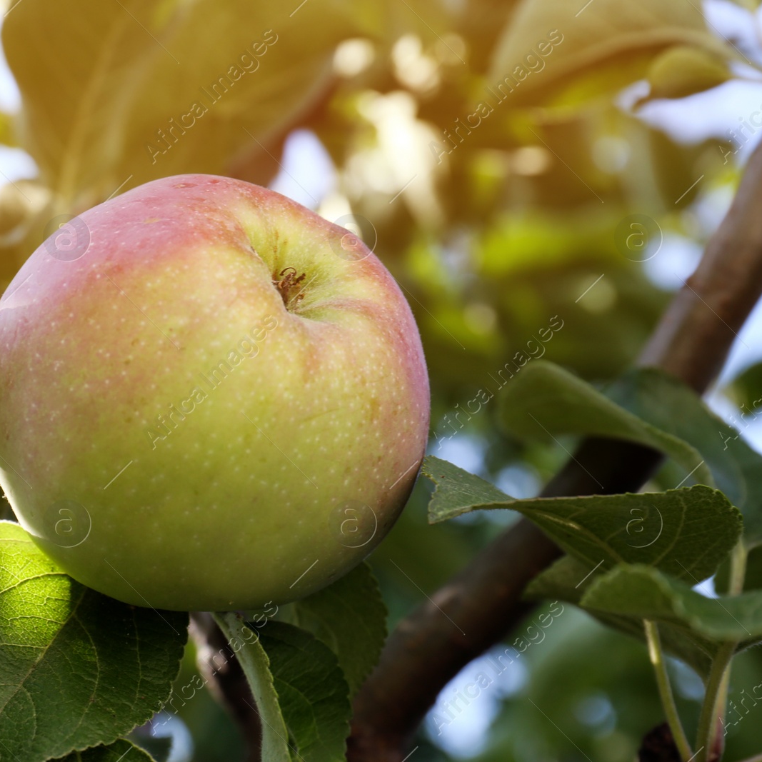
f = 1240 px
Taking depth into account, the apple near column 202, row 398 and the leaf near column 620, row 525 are 7.7 centimeters apart.
